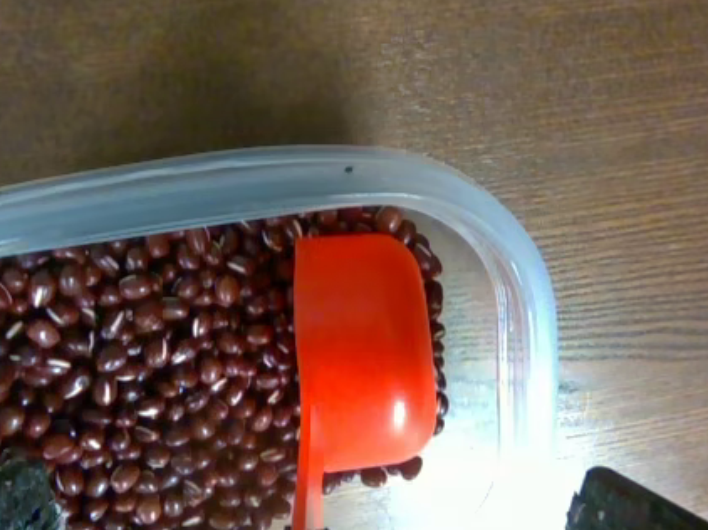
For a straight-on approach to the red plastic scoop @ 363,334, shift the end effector 10 mm right and 12 mm up.
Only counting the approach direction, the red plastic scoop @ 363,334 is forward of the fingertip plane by 35 mm.
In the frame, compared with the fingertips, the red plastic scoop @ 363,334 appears higher.
